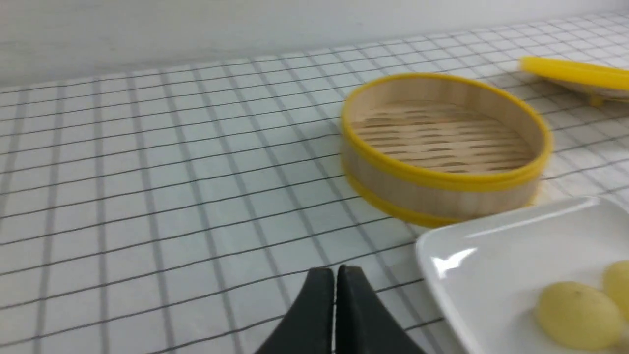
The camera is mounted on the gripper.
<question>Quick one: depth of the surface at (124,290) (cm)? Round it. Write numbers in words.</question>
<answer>thirty-seven centimetres</answer>
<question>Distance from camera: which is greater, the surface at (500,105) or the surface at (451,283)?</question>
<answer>the surface at (500,105)</answer>
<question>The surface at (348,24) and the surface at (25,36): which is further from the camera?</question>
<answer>the surface at (348,24)</answer>
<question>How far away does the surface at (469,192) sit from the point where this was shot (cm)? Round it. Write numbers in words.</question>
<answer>forty-one centimetres</answer>
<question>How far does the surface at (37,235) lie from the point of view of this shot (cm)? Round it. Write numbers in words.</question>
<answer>forty-one centimetres</answer>
